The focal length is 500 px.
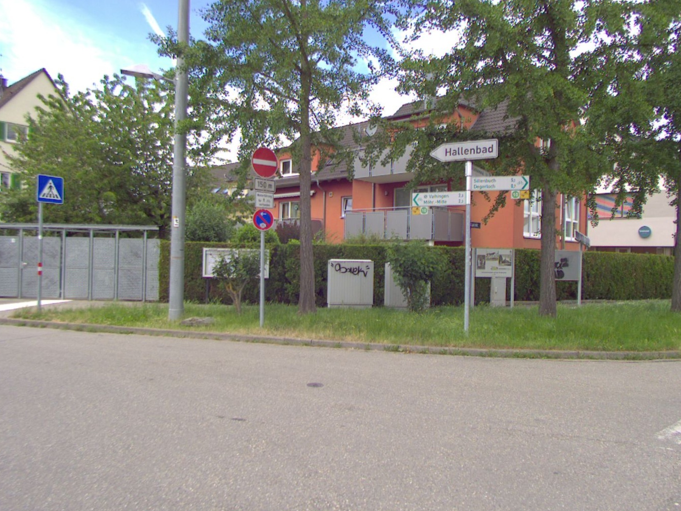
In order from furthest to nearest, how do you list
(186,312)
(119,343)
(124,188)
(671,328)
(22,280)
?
(124,188)
(22,280)
(186,312)
(671,328)
(119,343)

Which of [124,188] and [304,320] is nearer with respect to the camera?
[304,320]

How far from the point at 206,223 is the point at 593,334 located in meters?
11.4

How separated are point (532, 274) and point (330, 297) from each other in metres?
8.53

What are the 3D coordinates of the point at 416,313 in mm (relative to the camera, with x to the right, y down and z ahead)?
(1482, 1094, 9928)

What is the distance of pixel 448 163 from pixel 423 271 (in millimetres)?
2485

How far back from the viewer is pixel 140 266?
49.4 feet

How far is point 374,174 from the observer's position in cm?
2226

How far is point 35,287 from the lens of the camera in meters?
15.0

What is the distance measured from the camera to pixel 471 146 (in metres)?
9.25

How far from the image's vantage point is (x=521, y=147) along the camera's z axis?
405 inches

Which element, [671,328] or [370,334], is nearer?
[370,334]

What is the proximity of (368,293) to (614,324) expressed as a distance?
5.53m

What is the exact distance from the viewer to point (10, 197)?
1902 centimetres

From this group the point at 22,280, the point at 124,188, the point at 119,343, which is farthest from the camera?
the point at 124,188

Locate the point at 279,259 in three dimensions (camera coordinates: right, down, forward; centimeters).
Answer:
(-188, 11, 1547)

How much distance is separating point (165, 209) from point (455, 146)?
48.3 ft

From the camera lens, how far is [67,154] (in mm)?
18021

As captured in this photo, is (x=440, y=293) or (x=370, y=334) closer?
(x=370, y=334)

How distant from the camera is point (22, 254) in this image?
15086mm

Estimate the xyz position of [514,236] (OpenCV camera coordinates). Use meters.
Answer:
(6.87, -0.71, 20.09)

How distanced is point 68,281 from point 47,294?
0.72 metres

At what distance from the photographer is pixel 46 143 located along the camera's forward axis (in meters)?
18.6
